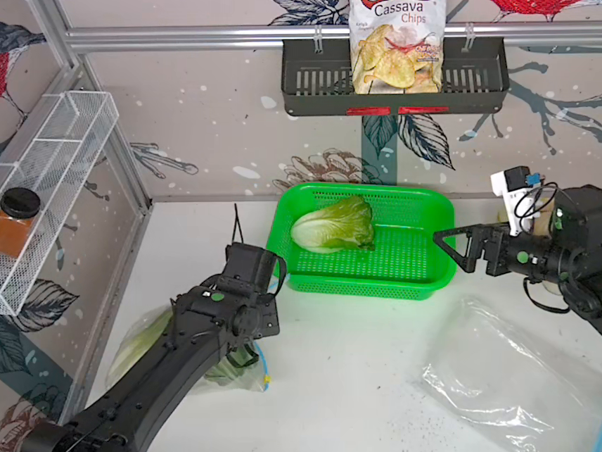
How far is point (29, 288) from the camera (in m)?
0.694
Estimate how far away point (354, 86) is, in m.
0.905
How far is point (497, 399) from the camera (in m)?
0.907
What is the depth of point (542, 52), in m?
1.029
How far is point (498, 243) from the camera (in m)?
0.666
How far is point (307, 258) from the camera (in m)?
1.120
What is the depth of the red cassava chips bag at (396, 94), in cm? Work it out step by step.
Edge pixels: (351, 93), (442, 94)
Physical size ≈ 16.0 cm
Apparent size = √((442 - 351)² + (94 - 93)²) = 91 px
Focal length ≈ 510 px
Distance = focal length × physical size / apparent size = 510 × 16.0 / 91 = 89.7 cm
